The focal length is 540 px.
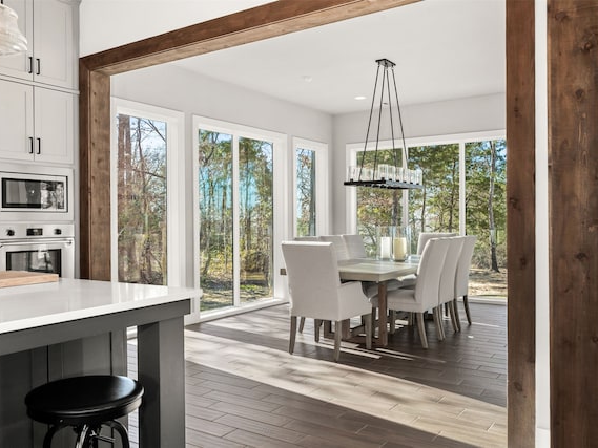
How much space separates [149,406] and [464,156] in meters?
6.28

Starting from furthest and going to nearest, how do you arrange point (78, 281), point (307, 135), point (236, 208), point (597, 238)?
point (307, 135) > point (236, 208) > point (78, 281) > point (597, 238)

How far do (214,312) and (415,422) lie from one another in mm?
3530

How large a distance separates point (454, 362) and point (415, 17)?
2.73m

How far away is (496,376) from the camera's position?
3.90 m

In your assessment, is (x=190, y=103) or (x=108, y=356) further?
(x=190, y=103)

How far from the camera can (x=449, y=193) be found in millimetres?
7521

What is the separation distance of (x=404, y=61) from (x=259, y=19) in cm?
261

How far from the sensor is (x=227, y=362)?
422cm

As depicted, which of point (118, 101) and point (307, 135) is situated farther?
point (307, 135)

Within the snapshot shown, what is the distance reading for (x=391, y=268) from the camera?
4.89 metres

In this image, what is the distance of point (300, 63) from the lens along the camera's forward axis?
561 centimetres

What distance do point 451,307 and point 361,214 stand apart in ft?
10.3

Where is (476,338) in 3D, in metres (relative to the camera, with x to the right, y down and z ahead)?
(1.64, 1.06, 5.07)

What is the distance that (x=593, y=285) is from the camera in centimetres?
206

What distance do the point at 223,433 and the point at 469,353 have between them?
8.05 feet

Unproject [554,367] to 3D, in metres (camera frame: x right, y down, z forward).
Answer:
(0.99, 0.56, 2.12)

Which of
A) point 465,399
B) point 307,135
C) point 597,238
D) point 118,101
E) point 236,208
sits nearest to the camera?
point 597,238

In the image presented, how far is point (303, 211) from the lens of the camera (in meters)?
7.85

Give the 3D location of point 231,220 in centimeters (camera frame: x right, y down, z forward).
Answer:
(-81, -4, 655)

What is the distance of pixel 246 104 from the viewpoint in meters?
6.66

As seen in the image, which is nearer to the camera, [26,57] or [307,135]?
[26,57]

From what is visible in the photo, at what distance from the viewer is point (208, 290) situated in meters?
6.19
